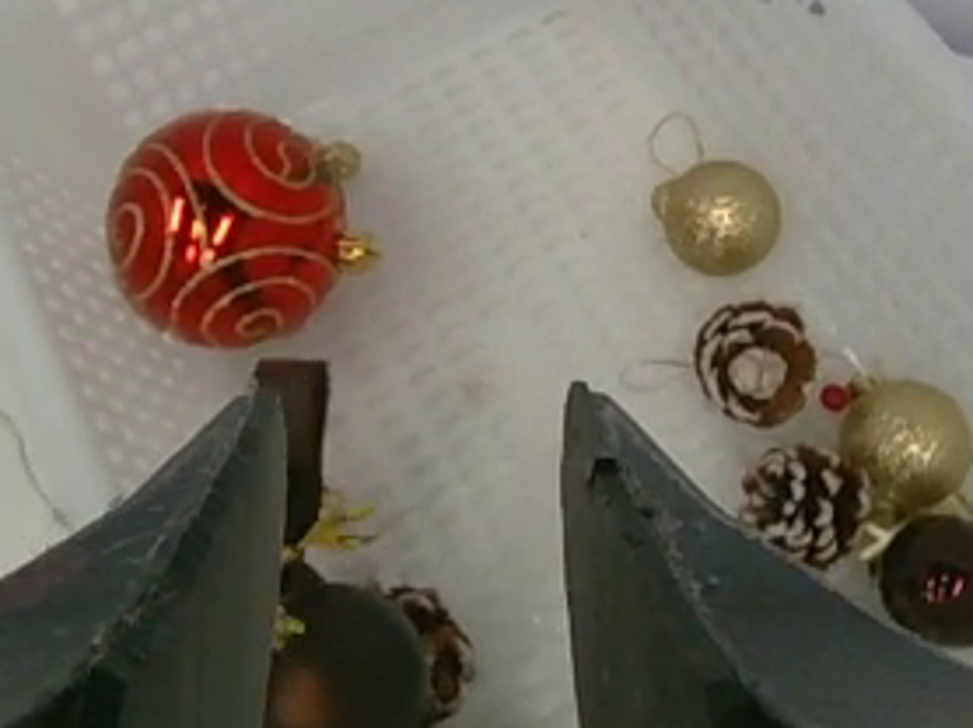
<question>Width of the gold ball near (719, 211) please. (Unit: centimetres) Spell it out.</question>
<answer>Four centimetres</answer>
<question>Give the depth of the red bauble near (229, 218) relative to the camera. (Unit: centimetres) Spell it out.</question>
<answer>Forty-two centimetres</answer>
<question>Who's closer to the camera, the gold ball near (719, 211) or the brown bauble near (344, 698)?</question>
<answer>The brown bauble</answer>
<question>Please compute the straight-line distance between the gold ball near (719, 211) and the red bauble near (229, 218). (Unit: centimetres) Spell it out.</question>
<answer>Sixteen centimetres</answer>
